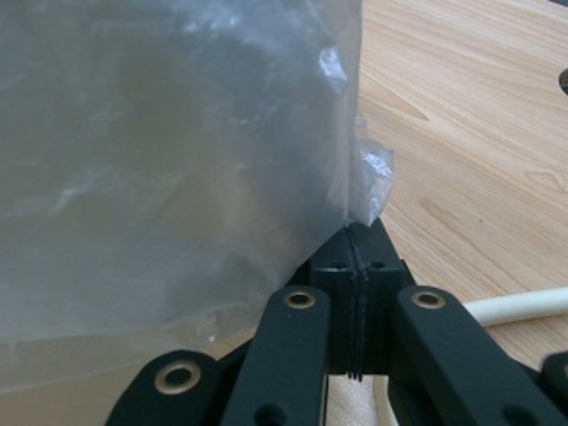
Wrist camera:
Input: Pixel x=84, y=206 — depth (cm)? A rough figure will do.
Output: 9 cm
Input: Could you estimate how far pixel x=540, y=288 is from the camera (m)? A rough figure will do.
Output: 0.16 m
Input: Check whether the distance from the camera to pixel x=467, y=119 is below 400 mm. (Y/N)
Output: Y
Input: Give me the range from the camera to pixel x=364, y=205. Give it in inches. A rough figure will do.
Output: 4 in
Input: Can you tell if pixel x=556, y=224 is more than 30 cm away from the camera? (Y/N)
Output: N
